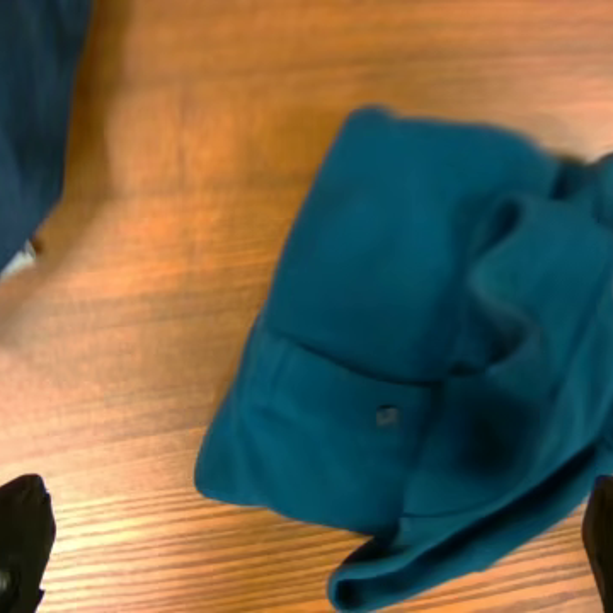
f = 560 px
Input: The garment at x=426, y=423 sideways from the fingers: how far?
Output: Right 5.4 centimeters
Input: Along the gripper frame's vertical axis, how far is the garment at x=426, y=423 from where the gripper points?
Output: Down 10.8 centimeters
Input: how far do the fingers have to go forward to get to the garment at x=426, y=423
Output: Roughly 16.1 centimeters
